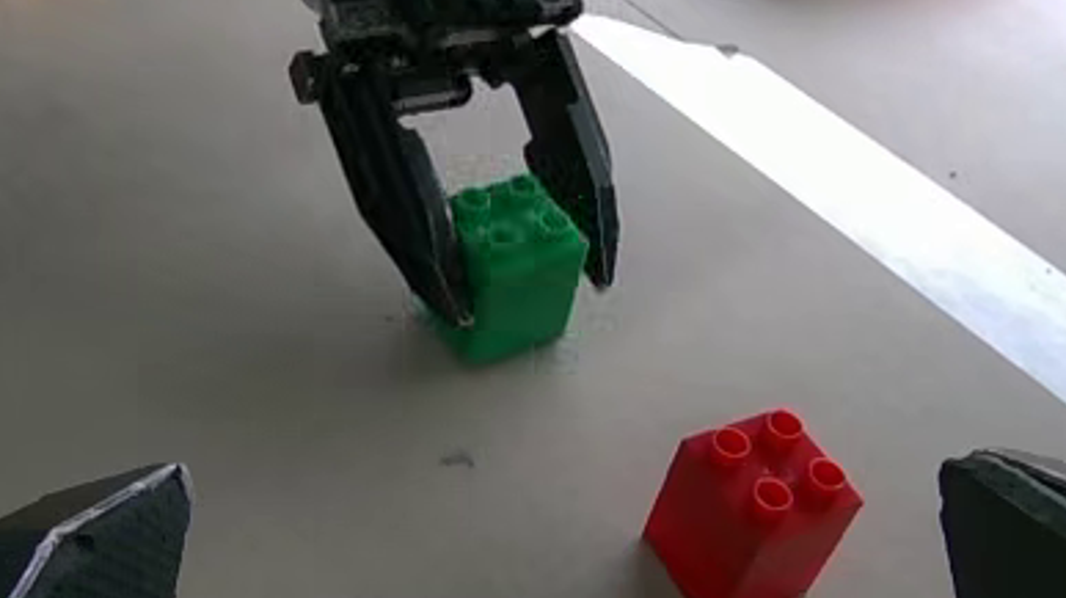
At what distance from the camera does the red cube seen at 750,513 appear?
9.2 inches
Quick check: how far is the green cube seen at 524,249 from the red cube seen at 750,513?
3.7 inches
Would you mind estimating how wide the red cube seen at 750,513 is?
1.8 inches
What's the distance to the green cube seen at 524,249 from the camera position?
11.2 inches
